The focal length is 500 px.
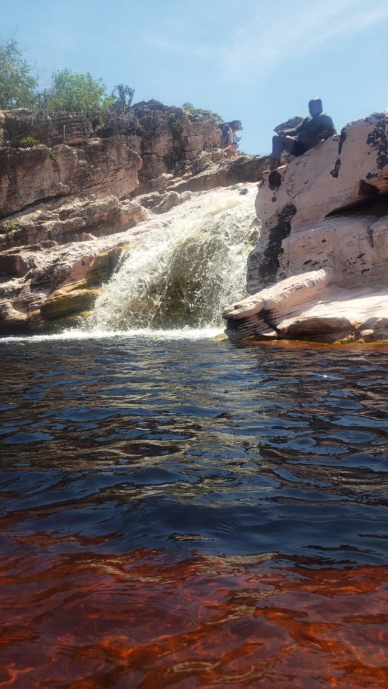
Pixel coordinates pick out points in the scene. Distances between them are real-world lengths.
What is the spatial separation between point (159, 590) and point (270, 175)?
1243cm

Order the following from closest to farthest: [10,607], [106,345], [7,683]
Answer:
[7,683], [10,607], [106,345]

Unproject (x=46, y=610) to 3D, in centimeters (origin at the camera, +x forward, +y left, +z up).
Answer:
(183, 54, -97)

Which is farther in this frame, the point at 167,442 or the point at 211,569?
the point at 167,442

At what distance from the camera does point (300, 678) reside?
57.1 inches

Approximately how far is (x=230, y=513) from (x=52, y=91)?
42.8 metres

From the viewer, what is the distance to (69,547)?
7.59ft

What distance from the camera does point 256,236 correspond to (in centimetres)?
1505

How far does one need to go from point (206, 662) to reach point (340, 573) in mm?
726

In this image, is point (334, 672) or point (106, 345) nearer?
point (334, 672)

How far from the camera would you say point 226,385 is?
18.9 feet

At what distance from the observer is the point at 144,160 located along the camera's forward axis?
3128cm

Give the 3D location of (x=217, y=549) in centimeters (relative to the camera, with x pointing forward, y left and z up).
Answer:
(224, -10, -91)

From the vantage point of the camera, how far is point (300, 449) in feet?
11.4

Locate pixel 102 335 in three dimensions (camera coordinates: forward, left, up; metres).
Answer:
(13.84, 2.51, 0.24)

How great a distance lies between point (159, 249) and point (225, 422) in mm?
13572

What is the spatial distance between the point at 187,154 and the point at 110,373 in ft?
90.9

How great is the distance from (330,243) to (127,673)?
34.5 feet

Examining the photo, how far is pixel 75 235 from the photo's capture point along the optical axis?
894 inches

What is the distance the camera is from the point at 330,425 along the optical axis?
398cm

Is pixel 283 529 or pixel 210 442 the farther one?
pixel 210 442

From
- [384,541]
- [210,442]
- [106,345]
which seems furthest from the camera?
[106,345]

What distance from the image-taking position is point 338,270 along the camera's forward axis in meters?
10.8
